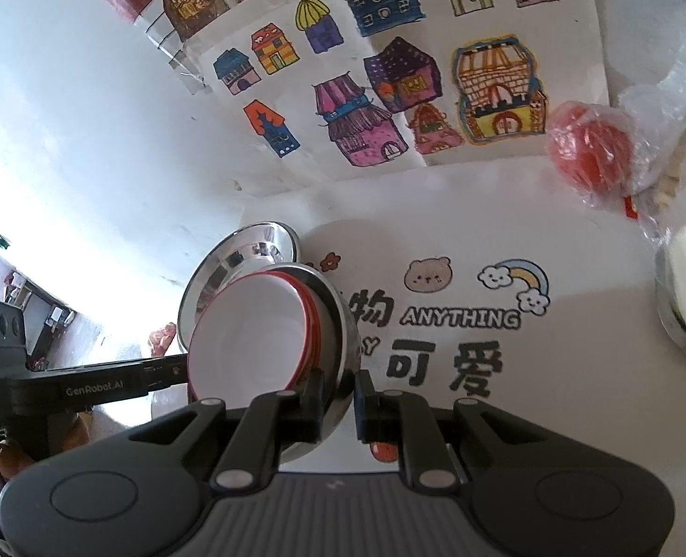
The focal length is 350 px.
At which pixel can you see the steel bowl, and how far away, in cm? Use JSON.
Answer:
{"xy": [343, 335], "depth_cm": 15.8}

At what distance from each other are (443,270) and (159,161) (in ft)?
1.477

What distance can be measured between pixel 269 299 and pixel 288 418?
0.096 meters

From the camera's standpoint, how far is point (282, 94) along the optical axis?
31.2 centimetres

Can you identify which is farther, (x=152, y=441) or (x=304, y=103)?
(x=304, y=103)

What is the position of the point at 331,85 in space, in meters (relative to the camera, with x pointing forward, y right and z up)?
(0.290, -0.010, 0.183)

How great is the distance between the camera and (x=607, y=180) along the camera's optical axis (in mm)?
183

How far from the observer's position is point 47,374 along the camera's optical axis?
129 millimetres

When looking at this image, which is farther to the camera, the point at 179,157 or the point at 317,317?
the point at 179,157

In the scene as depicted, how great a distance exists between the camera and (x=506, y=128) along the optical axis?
0.264 metres

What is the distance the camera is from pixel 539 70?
21.0cm

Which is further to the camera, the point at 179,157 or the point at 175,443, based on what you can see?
the point at 179,157

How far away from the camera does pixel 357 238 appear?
1.077 ft

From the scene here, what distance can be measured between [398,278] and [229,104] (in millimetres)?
267

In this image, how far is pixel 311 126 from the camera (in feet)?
1.124

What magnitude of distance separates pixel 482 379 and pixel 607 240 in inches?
5.54

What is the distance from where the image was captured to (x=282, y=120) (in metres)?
0.344

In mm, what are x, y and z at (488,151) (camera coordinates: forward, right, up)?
(293, 139, 122)
